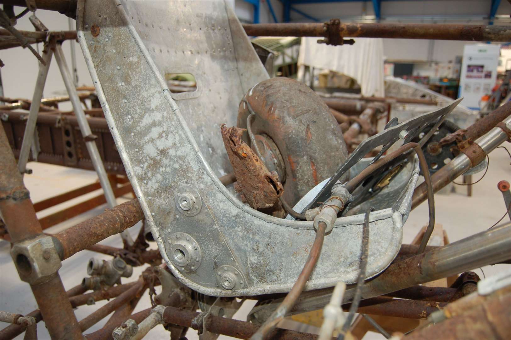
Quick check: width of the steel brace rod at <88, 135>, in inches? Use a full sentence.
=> The steel brace rod at <88, 135> is roughly 1.1 inches across.
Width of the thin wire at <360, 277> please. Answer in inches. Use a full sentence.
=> The true width of the thin wire at <360, 277> is 0.4 inches.
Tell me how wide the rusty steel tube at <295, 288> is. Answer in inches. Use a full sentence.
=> The rusty steel tube at <295, 288> has a width of 0.6 inches.
